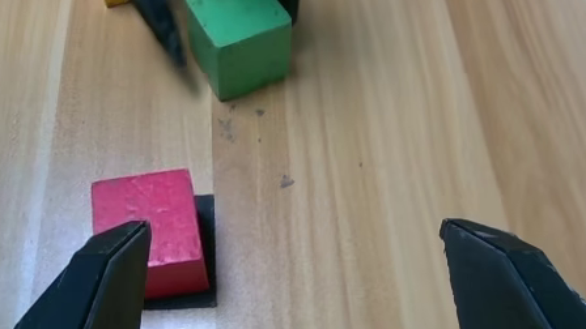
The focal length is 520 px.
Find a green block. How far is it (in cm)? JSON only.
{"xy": [240, 24], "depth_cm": 24.0}
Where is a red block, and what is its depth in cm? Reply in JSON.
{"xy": [158, 199], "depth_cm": 19.9}
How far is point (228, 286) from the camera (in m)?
0.223
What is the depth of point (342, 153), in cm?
25.5
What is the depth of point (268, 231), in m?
0.235
